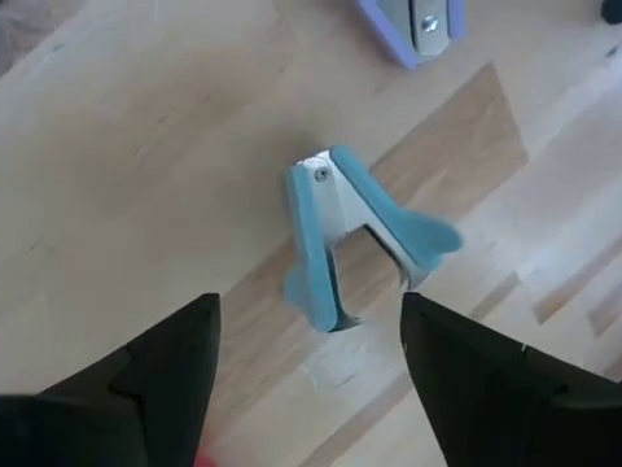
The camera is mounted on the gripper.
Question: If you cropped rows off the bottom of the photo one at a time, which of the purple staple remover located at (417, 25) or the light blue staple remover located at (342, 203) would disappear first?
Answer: the light blue staple remover

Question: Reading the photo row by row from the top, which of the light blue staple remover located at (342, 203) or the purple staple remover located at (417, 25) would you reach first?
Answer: the purple staple remover

